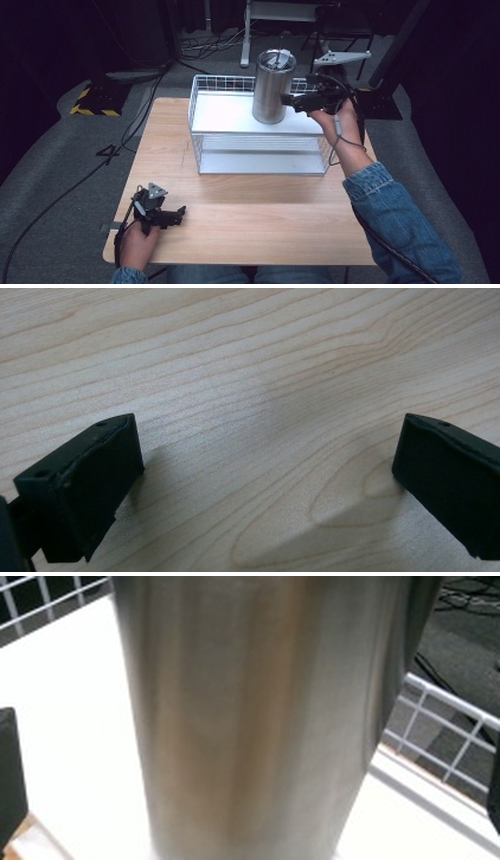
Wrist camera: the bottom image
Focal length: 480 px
Query: Relative to the spot at pixel (x=101, y=830), how far back does the spot at pixel (x=29, y=708) sit?
(1) 4.2 centimeters (2) 1.2 centimeters (3) 2.3 centimeters
Result: 1
Query: Report the depth value at the spot at pixel (x=55, y=714).
(1) 41.5 centimeters (2) 9.6 centimeters (3) 25.5 centimeters (4) 15.6 centimeters
Result: 3
Query: Along the viewing direction, how far away is the spot at pixel (x=49, y=799)?
(1) 37.2 centimeters (2) 22.2 centimeters
Result: 2
Query: What's the as-the-crow-flies distance from the spot at pixel (x=29, y=708) to the spot at pixel (x=387, y=760)?
(1) 105.5 centimeters (2) 34.3 centimeters (3) 60.2 centimeters (4) 19.6 centimeters
Result: 4
Query: If I'm looking through this camera, how far away is the spot at pixel (x=387, y=760)?
(1) 25.4 centimeters (2) 16.3 centimeters
Result: 1
